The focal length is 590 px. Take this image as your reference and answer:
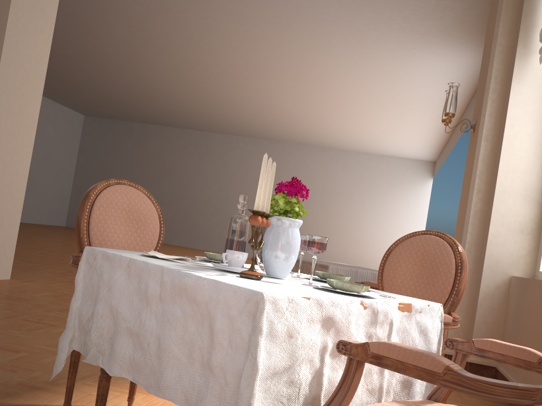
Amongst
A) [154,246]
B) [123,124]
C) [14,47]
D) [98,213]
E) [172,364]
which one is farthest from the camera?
[123,124]

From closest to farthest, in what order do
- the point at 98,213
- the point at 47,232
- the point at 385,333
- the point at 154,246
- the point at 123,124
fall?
the point at 385,333 → the point at 98,213 → the point at 154,246 → the point at 47,232 → the point at 123,124

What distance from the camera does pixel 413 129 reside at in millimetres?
14554

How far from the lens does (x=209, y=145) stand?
65.8 ft

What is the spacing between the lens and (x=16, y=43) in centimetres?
522

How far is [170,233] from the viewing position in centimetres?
2004

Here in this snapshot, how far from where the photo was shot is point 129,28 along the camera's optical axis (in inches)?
407

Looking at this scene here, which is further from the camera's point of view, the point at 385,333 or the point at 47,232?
the point at 47,232

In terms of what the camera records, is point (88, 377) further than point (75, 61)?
No

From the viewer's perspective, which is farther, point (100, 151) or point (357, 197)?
point (100, 151)

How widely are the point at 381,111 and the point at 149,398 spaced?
11461 mm

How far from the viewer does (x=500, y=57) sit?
4.50m

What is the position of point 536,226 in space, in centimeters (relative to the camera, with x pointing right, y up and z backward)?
(190, -17, -417)

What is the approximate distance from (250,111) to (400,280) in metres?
13.6

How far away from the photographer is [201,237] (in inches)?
780

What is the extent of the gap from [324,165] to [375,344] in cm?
1820

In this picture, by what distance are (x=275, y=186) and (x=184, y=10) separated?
35.5ft

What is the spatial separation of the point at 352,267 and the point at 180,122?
15.8 meters

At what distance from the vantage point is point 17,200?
553 cm

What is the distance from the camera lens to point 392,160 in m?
18.8

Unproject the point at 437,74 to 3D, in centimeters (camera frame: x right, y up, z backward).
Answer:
(285, 220, -1004)

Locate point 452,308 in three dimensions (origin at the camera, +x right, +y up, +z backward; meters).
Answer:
(0.70, -0.41, -2.26)

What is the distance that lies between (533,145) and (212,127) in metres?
15.5
